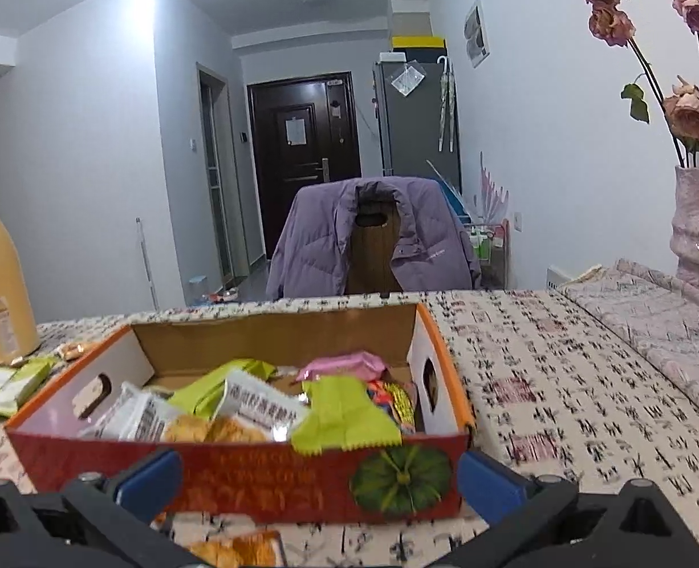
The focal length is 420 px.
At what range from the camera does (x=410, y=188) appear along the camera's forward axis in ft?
3.995

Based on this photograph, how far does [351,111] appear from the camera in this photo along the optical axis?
180.70 inches

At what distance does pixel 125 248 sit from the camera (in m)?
2.718

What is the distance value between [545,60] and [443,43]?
1.889m

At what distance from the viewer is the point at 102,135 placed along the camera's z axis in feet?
8.221

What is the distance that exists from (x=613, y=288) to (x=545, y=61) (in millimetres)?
1076

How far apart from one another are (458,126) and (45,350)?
295.0 cm

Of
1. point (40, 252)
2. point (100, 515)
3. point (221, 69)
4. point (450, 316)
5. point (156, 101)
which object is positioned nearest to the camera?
point (100, 515)

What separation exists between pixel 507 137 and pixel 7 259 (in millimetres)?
2000

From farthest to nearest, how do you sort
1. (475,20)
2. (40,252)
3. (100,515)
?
(40,252) → (475,20) → (100,515)

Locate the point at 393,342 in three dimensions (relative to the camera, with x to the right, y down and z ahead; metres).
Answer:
(0.046, 0.060, 0.438)

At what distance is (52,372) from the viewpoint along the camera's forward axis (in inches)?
19.39

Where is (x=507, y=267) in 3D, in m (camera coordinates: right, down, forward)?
(0.795, -0.100, 2.040)

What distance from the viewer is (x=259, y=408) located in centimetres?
26.7

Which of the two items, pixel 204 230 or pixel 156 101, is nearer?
pixel 156 101

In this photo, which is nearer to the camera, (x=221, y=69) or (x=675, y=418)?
(x=675, y=418)

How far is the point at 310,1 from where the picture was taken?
346.2cm

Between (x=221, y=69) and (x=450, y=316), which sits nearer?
(x=450, y=316)

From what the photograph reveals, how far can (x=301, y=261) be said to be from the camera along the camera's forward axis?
1239 millimetres

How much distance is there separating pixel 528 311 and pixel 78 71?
3284mm

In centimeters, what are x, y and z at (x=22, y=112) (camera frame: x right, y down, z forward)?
(-250.4, -150.8, 241.8)

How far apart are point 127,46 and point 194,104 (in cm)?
86.6

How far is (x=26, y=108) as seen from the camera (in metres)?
2.412
